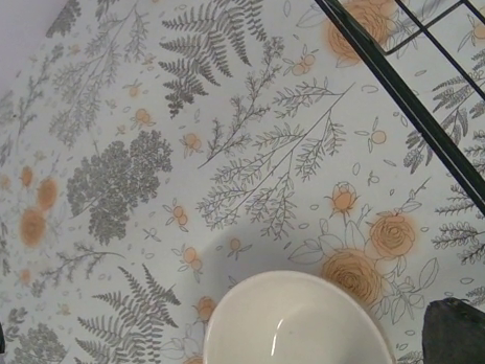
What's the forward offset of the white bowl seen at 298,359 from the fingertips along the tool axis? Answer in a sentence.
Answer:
Along where the gripper points, the separation between its tips and the white bowl seen at 298,359 is 151 millimetres.
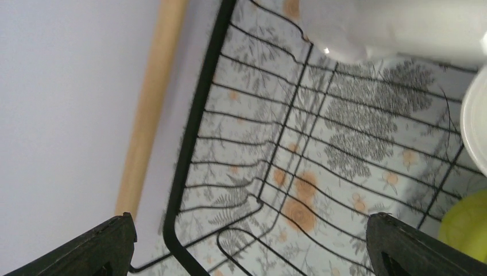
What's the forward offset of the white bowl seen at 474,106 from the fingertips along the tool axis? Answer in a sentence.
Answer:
Along where the gripper points, the separation between its tips and the white bowl seen at 474,106 is 93 millimetres.
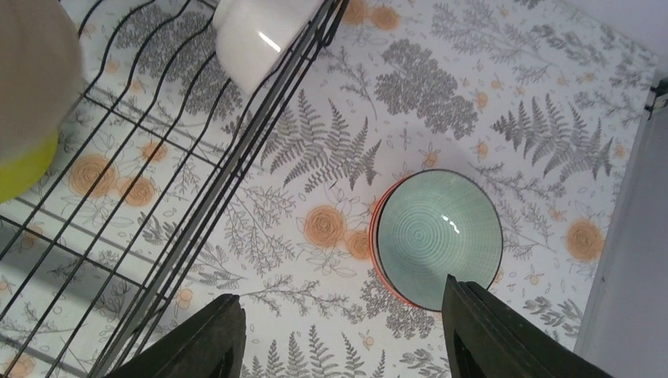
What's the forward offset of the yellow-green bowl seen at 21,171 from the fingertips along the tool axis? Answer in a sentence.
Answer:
Along where the gripper points, the separation between its tips and the yellow-green bowl seen at 21,171 is 160 millimetres.
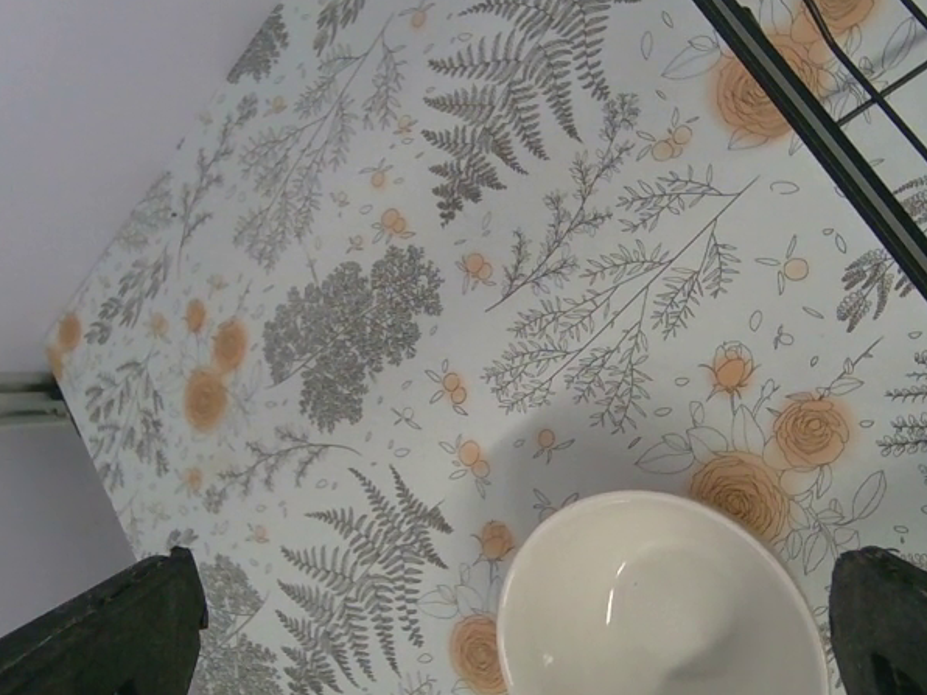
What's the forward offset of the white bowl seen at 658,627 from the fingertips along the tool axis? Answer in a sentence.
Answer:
Along where the gripper points, the separation between its tips and the white bowl seen at 658,627 is 134 millimetres.
